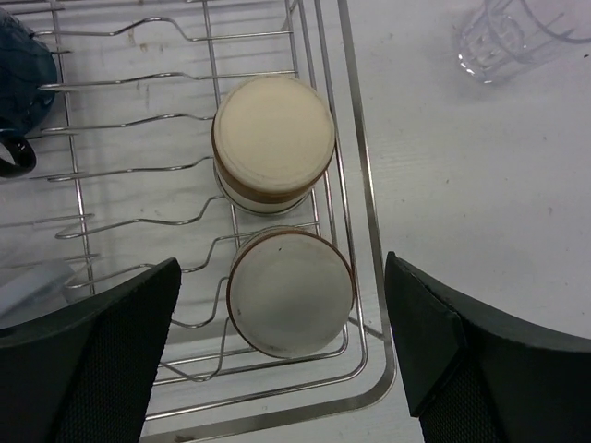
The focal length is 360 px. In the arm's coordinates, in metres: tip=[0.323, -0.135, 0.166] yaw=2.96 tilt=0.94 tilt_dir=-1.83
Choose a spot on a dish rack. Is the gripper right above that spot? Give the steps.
Dish rack: pixel (149, 68)
Going straight down, the gripper lands at: (277, 278)
Offset right in the picture ≈ -0.101 m
Offset up in the picture ≈ 0.164 m
Picture right, in the arm's axes = (cos(yaw), sin(yaw)) = (cos(2.96), sin(2.96)) = (-0.984, 0.181)
Picture up, in the arm's axes = (-sin(yaw), cos(yaw)) = (-0.181, -0.984)
Move = offset right × picture right + offset up × picture up = -0.101 × (-0.984, 0.181) + 0.164 × (-0.181, -0.984) = (0.070, -0.180) m
New position = tip + move = (0.323, -0.135) + (0.070, -0.180) = (0.393, -0.315) m
Distance to move = √(0.070² + (-0.180)²) = 0.193 m
Lined up (within 0.02 m)? 0.193 ≥ 0.02, so no
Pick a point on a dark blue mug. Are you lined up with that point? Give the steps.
Dark blue mug: pixel (28, 65)
Going straight down, the gripper lands at: (277, 278)
Offset right in the picture ≈ -0.159 m
Offset up in the picture ≈ 0.134 m
Picture right, in the arm's axes = (cos(yaw), sin(yaw)) = (cos(2.96), sin(2.96)) = (-0.984, 0.181)
Picture up, in the arm's axes = (-sin(yaw), cos(yaw)) = (-0.181, -0.984)
Move = offset right × picture right + offset up × picture up = -0.159 × (-0.984, 0.181) + 0.134 × (-0.181, -0.984) = (0.132, -0.161) m
New position = tip + move = (0.323, -0.135) + (0.132, -0.161) = (0.455, -0.296) m
Distance to move = √(0.132² + (-0.161)²) = 0.208 m
Lined up (within 0.02 m)? 0.208 ≥ 0.02, so no
